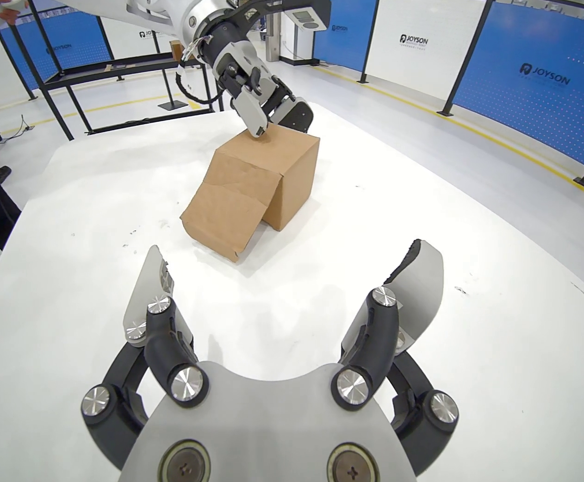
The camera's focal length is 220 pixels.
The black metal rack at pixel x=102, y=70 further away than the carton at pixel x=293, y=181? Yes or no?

Yes

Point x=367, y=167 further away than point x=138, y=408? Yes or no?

Yes

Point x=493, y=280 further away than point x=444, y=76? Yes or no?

No

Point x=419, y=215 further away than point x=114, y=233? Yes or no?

Yes

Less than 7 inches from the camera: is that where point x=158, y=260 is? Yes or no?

Yes

